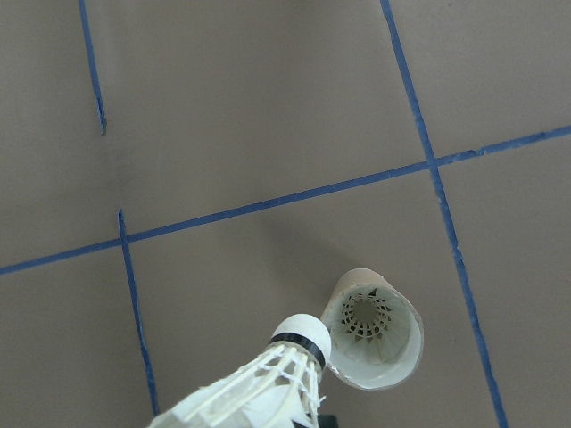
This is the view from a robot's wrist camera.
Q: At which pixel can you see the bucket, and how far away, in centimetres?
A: (401, 357), 27.5 centimeters
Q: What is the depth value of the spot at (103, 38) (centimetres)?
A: Depth: 57.1 centimeters.
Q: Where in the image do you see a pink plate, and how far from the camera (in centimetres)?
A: I don't see the pink plate anywhere in the frame.
